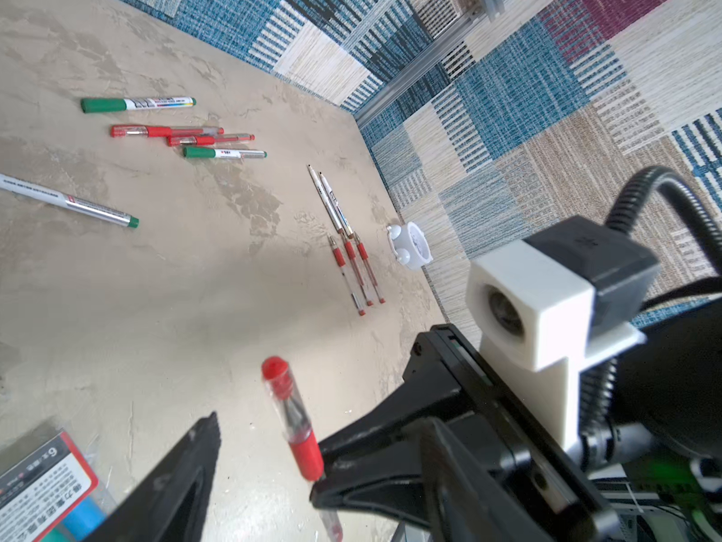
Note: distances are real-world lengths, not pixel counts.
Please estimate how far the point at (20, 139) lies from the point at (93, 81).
Around 10.6 centimeters, point to point.
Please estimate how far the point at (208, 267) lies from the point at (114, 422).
Around 15.2 centimeters, point to point.
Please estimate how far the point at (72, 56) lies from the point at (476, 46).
Around 80.5 centimeters, point to point.
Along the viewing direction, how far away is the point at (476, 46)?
Close to 75.6 centimeters.
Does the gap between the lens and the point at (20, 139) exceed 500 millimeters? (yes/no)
no
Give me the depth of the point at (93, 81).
Roughly 27.2 centimeters.
